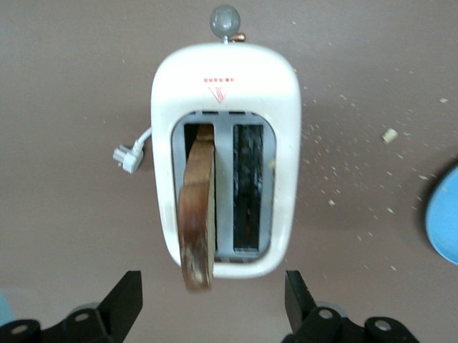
Quick one: depth of the blue plate at (x=444, y=222)?
(A) 876 millimetres
(B) 407 millimetres
=> (B)
For the white toaster at (x=286, y=107), give the up-or-down offset from the gripper's boresight in the wrist image.
(A) 110 millimetres down
(B) 110 millimetres up
=> (B)
is the gripper right of the white toaster at (x=286, y=107)
(A) Yes
(B) No
=> (B)
